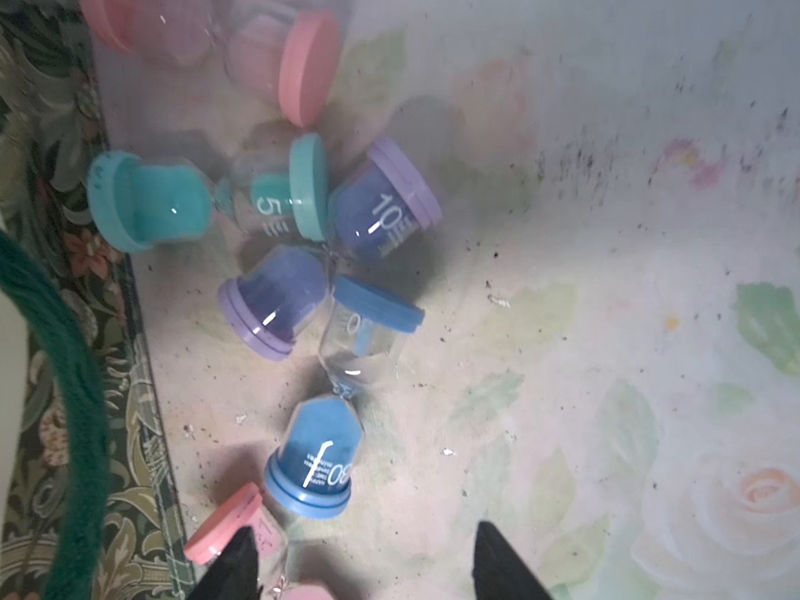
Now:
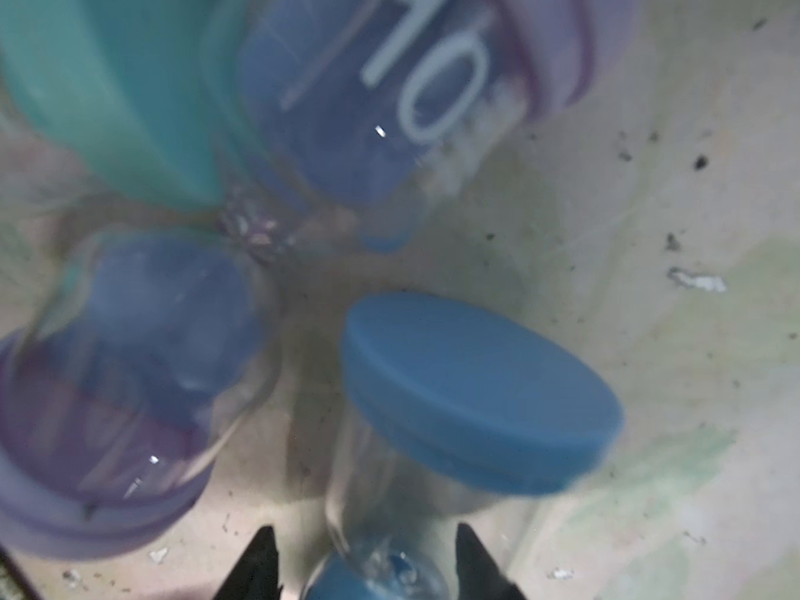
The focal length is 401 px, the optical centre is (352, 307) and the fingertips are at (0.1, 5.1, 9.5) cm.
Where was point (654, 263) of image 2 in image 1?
[481, 291]
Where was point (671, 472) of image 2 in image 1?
[496, 394]
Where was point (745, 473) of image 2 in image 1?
[530, 398]
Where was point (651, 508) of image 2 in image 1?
[489, 414]
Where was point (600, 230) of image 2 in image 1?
[460, 275]
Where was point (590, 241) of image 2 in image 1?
[456, 279]
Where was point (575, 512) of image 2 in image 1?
[453, 412]
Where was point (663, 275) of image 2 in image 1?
[485, 297]
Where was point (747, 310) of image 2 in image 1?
[520, 316]
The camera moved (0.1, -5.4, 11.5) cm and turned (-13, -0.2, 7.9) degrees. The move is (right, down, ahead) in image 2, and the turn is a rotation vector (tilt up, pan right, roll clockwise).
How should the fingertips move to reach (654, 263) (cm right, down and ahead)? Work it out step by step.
Match in image 1: (481, 291)
Lens distortion: small
With the camera's turn undone = (481, 291) rotated by (13, 0.2, -7.9) degrees = (478, 179)
Disparity in x = 478 − 654 = -176 px
Pixels from centre = 478 − 352 = 126 px
Depth = (focal length × move right − pixels from centre × move ahead) ÷ disparity = (401 × 0.1 − 126 × 11.5) ÷ (-176) = (40.1 − 1449) ÷ (-176) = -1408.9 ÷ (-176) = 8.0 cm
Right of the camera = (x − centre x) × depth ÷ focal length = (654 − 352) × 8.0 ÷ 401 = 6.0 cm
Down from the camera = (y − centre y) × depth ÷ focal length = (263 − 307) × 8.0 ÷ 401 = -0.9 cm
Offset = (right, down, depth) − fingertips = (6.0, -0.9, 8.0) − (0.1, 5.1, 9.5) = (5.9, -6.0, -1.5) cm
Is that point where the fingertips would close? no
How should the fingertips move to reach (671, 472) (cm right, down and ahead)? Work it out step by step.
Match in image 1: (496, 394)
Lens distortion: small
With the camera's turn undone = (496, 394) rotated by (13, 0.2, -7.9) degrees = (499, 282)
Disparity in y = 282 − 472 = -190 px
Pixels from centre = 282 − 307 = -25 px
Depth = (focal length × move down − pixels from centre × move ahead) ÷ disparity = (401 × (-5.4) − (-25) × 11.5) ÷ (-190) = (-2165.4 − (-287.5)) ÷ (-190) = -1877.9 ÷ (-190) = 9.9 cm
Right of the camera ≈ 7.9 cm
Down from the camera ≈ 3.8 cm
Offset = (right, down, depth) − fingertips = (7.9, 3.8, 9.9) − (0.1, 5.1, 9.5) = (7.8, -1.3, 0.4) cm
Is that point where the fingertips would close? no
